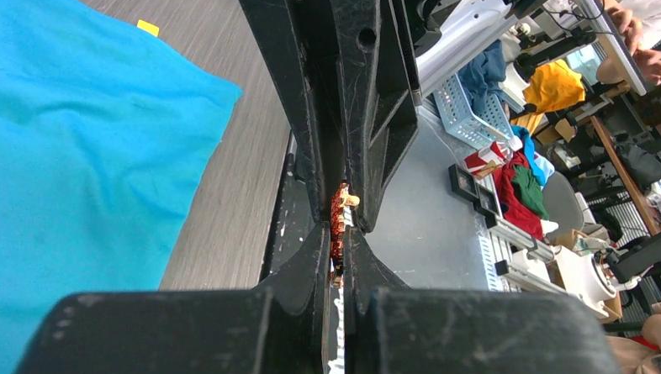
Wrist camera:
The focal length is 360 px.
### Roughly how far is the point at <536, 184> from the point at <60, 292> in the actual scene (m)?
1.454 m.

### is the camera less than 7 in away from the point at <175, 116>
No.

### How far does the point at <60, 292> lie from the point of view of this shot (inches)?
12.2 in.

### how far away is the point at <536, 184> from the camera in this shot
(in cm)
135.2 cm.

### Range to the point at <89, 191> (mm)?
359 mm.

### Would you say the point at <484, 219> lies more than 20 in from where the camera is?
Yes.

